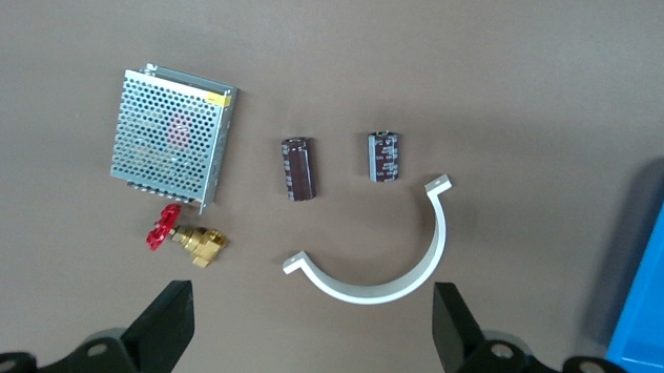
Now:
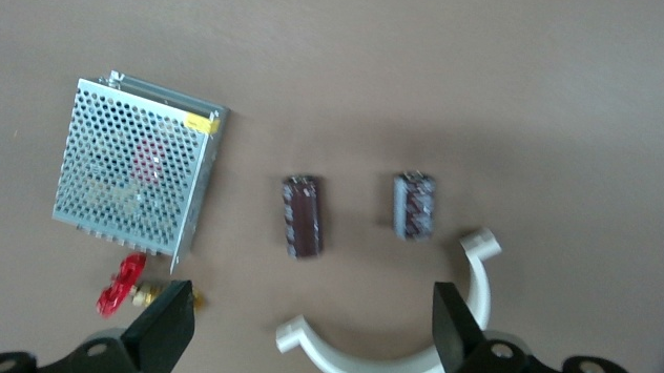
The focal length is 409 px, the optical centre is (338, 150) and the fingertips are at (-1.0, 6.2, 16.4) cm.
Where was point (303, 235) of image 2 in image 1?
[299, 183]
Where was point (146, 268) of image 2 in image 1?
[181, 214]
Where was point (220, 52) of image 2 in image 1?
[229, 44]
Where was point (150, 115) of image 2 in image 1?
[179, 94]
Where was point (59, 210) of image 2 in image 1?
[115, 170]
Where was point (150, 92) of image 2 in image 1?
[178, 78]
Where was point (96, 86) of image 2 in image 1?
[138, 75]
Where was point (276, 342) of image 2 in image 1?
[284, 269]
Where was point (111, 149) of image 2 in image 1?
[152, 122]
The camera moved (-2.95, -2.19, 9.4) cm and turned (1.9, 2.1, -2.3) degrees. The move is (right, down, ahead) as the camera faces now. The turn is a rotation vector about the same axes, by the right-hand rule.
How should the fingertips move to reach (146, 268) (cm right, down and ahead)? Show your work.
In image 1: (181, 214)
Lens distortion: small
Without the rotation = (181, 214) rotated by (-1.9, -2.1, 2.3) degrees = (160, 222)
Shift in y = 222 − 268 = -46 px
Pixels from centre = 222 − 150 = 72 px
Depth = (focal length × move down − pixels from centre × move ahead) ÷ shift = (409 × (-2.19) − 72 × 9.4) ÷ (-46) = (-895.71 − 676.8) ÷ (-46) = -1572.51 ÷ (-46) = 34.2 cm
Right of the camera ≈ -16.2 cm
Down from the camera ≈ 9.9 cm
From the fingertips = (right, down, depth) − fingertips = (-16.2, 9.9, 34.2) − (-1.0, 6.2, 16.4) = (-15.2, 3.7, 17.8) cm
Would closing now pinch that exact spot? no
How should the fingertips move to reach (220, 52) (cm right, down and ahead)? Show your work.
In image 1: (229, 44)
Lens distortion: small
Without the rotation = (229, 44) rotated by (-1.9, -2.1, 2.3) degrees = (218, 53)
Shift in x = 218 − 220 = -2 px, too small to triangulate
Depth ≈ 31.8 cm
Right of the camera = (x − centre x) × depth ÷ focal length = (220 − 338) × 31.8 ÷ 409 = -9.2 cm
Down from the camera = (y − centre y) × depth ÷ focal length = (52 − 150) × 31.8 ÷ 409 = -7.6 cm
From the fingertips = (right, down, depth) − fingertips = (-9.2, -7.6, 31.8) − (-1.0, 6.2, 16.4) = (-8.2, -13.8, 15.4) cm
Would closing now pinch that exact spot? no
